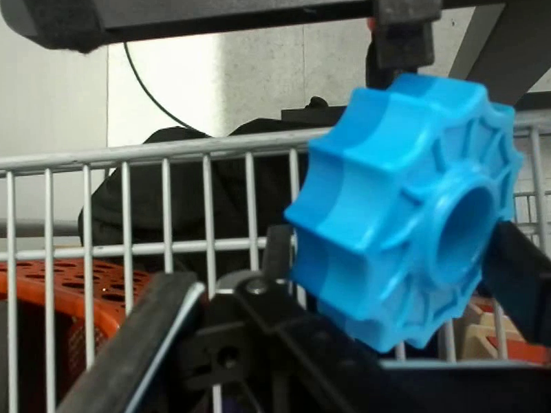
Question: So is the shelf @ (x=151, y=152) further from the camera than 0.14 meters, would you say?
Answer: Yes.

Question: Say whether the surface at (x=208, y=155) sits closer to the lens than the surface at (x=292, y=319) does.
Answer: No.

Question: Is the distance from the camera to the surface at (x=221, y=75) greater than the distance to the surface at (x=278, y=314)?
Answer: Yes.

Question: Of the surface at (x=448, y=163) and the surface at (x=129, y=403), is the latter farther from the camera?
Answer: No.

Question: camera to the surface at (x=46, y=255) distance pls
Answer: Looks like 0.25 meters.

